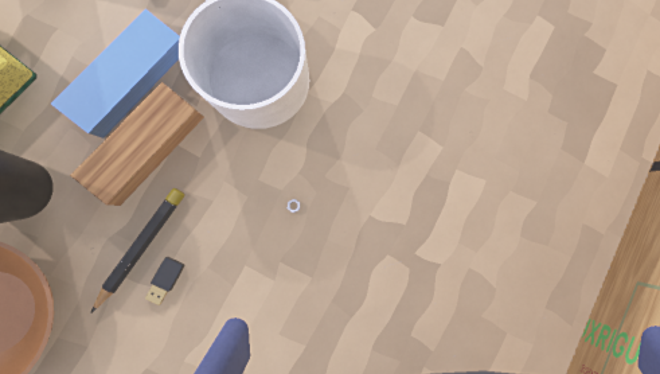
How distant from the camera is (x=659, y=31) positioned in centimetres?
43.0

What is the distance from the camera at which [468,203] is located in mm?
423

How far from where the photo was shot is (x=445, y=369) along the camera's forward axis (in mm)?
417

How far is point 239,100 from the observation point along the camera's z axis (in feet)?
1.393

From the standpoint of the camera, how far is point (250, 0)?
0.359 m

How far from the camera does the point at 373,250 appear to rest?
422 mm

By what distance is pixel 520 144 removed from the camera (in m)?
0.425

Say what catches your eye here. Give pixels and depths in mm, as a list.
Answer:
- mug [245,57]: 426 mm
- pencil [139,246]: 413 mm
- block [137,145]: 400 mm
- plug [164,280]: 414 mm

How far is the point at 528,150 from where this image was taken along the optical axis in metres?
0.425

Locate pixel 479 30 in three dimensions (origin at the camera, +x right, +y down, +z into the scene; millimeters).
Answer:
(136, -143, 431)
